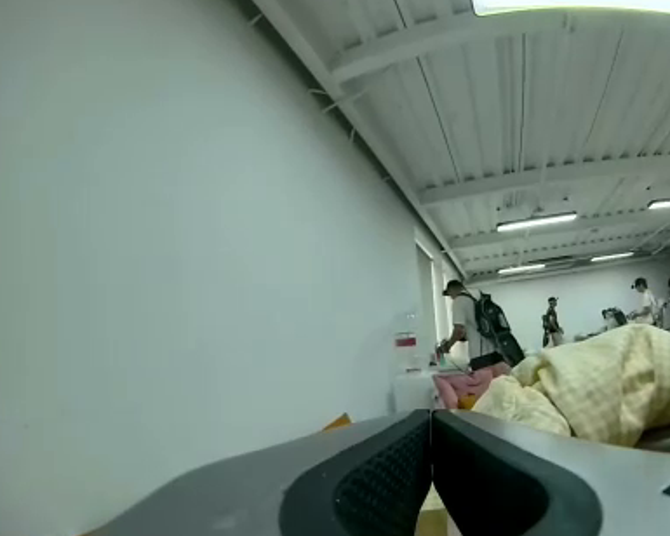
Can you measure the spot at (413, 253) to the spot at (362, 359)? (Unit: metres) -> 1.73m.
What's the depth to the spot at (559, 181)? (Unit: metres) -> 2.05m.
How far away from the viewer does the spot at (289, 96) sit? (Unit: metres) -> 1.43m.
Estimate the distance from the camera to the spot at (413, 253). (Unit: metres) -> 3.00m.
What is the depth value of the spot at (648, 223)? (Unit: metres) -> 2.45m.
